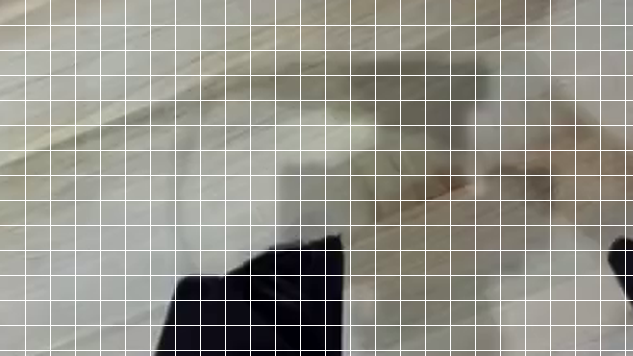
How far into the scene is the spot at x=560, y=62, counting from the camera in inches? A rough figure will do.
16

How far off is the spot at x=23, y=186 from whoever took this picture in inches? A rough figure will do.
17

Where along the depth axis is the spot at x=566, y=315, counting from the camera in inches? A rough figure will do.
17

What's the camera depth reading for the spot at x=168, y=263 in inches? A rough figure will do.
17

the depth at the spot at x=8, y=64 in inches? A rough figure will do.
17

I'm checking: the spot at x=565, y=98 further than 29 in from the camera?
no

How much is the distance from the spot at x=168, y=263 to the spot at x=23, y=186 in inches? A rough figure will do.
5

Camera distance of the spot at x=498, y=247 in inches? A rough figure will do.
17

